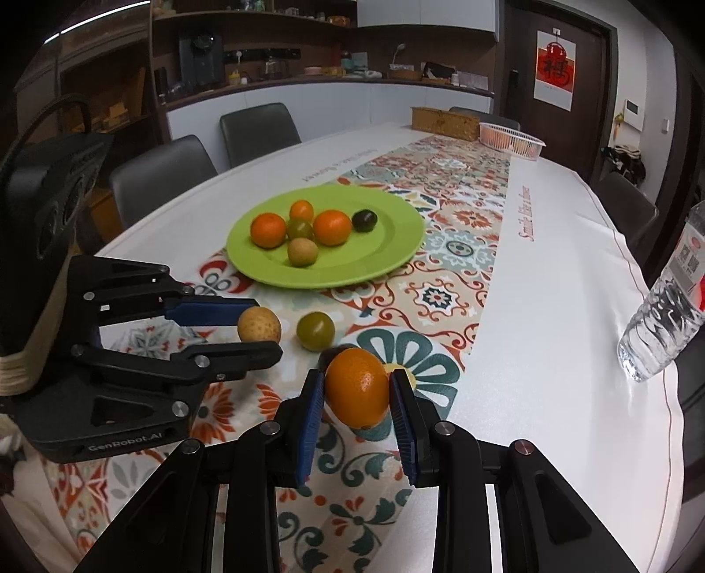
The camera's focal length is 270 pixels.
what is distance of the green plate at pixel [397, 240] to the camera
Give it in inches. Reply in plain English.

The z-distance from the camera to the green plate at pixel [397, 240] is 10.5 inches.

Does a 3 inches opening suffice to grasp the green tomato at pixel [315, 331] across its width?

Yes

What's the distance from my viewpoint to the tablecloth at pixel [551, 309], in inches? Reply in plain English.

The camera's distance to the tablecloth at pixel [551, 309] comes out to 8.6 inches.

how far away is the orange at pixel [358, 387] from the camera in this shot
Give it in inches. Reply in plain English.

The distance between the lens and the orange at pixel [358, 387] is 4.3 inches.

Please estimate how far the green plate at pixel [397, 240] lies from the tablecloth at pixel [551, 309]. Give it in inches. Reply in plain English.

Going straight from the green plate at pixel [397, 240] to the tablecloth at pixel [551, 309] covers 6.8 inches.

